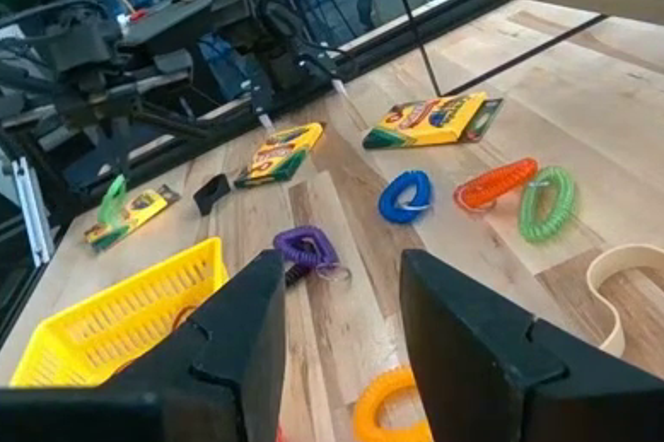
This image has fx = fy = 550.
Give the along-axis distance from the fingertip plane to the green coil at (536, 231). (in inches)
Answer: Approximately 7.9 in.
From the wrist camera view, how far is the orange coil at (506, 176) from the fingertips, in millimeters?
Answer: 299 mm, roughly.
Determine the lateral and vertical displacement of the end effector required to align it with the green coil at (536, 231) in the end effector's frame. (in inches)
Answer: The in-plane displacement from the gripper axis to the green coil at (536, 231) amounts to 5.0 in to the right and 3.5 in down.
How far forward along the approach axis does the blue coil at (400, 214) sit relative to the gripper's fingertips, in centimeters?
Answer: Roughly 27.5 cm.
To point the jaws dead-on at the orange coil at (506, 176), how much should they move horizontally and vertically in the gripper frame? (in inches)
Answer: It's 5.0 in to the right and 3.0 in down in the gripper's frame.
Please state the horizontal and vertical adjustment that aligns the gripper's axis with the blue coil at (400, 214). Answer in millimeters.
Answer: To center the blue coil at (400, 214) on the tool axis, the gripper moves 58 mm to the right and 113 mm down.
